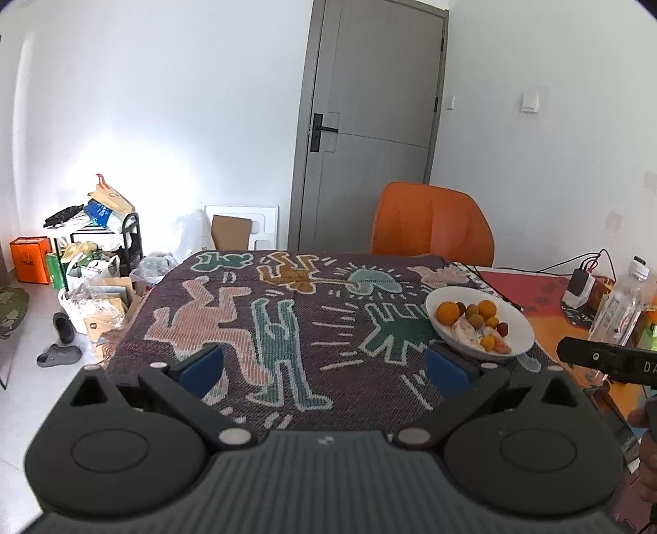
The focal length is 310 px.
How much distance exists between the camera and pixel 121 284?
118.9 cm

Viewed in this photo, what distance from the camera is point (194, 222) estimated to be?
1.610 meters

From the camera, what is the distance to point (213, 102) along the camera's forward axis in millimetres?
1491

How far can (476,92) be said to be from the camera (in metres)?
1.299

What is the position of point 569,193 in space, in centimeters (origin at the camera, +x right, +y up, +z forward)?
(89.3, 29.6, 83.0)

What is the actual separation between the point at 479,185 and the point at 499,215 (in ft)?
0.753

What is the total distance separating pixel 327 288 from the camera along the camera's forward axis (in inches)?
22.30

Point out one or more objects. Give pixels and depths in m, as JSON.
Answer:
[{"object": "grey door", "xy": [370, 136], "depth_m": 1.727}]

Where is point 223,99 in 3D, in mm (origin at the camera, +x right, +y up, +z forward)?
(-594, 1015, 1494)

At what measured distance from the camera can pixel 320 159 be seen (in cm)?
174.6

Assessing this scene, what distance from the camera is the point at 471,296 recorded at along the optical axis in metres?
0.541

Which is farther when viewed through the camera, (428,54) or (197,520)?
(428,54)

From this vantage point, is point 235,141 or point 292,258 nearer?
point 292,258

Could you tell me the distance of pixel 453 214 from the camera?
39.66 inches

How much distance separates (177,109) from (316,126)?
2.795 ft

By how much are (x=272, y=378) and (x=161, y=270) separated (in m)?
1.479

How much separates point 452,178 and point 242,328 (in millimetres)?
1618

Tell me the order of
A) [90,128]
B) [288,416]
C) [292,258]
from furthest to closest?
[90,128]
[292,258]
[288,416]
